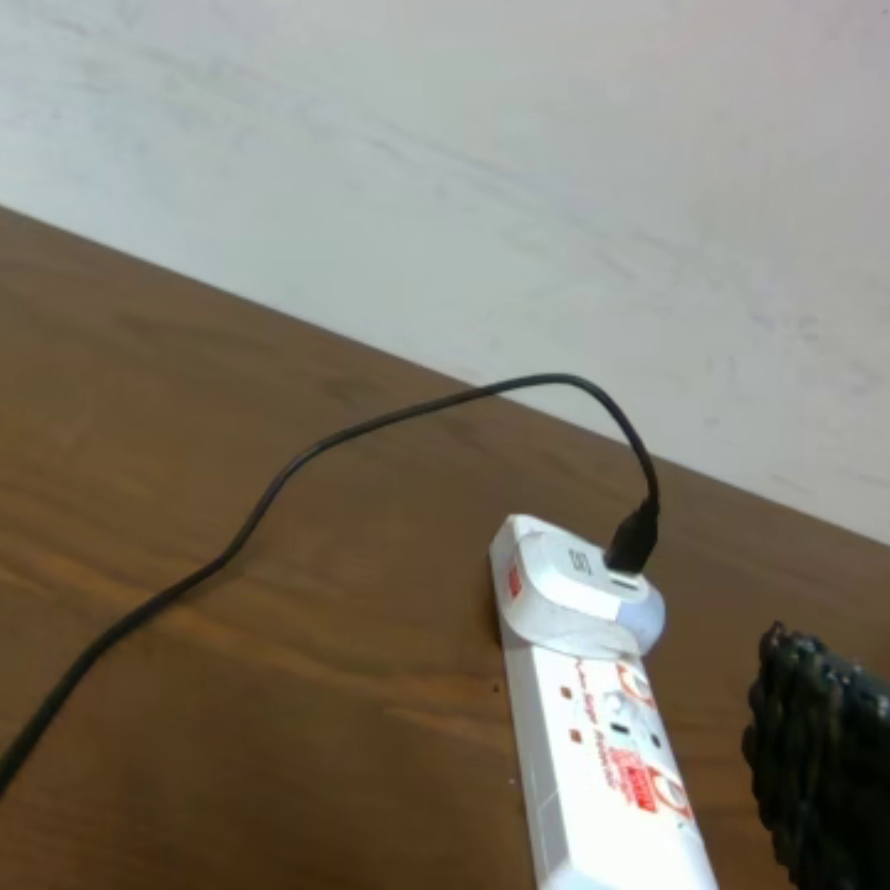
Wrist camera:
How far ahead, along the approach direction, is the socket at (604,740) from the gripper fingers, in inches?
6.5
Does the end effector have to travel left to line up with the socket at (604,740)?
nope
